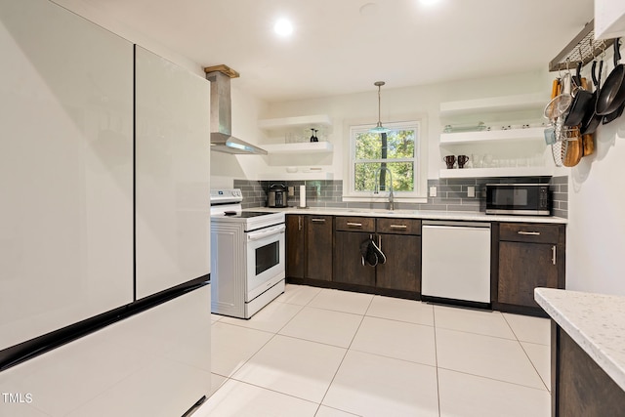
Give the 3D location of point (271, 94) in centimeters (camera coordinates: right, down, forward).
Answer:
(-54, -151, 393)

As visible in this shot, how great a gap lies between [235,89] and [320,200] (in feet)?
5.82

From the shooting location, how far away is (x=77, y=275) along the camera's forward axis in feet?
3.30

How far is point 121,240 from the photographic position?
1.14 m

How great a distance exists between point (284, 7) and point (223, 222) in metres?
1.78

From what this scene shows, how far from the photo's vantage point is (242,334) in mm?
2361

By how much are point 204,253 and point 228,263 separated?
44.8 inches

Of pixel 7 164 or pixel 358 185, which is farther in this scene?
pixel 358 185

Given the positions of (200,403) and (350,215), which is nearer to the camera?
(200,403)

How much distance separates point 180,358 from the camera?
1.42 m

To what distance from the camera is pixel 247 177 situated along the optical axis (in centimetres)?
388

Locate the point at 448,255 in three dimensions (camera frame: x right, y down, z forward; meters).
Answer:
(1.33, 0.46, 2.89)

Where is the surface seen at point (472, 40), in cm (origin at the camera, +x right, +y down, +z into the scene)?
(136, -143, 253)

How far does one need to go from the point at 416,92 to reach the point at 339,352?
3.06 metres

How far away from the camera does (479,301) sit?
2.82 m

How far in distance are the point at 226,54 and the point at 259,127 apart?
1266 mm

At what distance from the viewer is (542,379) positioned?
178cm

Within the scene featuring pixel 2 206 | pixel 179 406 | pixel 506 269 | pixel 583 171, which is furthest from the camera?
pixel 506 269

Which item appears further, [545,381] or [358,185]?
[358,185]

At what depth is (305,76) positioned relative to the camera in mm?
3328

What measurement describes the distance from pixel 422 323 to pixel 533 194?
1651 mm

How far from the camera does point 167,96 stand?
4.35 feet

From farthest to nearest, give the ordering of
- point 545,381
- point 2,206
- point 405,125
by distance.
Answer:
point 405,125, point 545,381, point 2,206
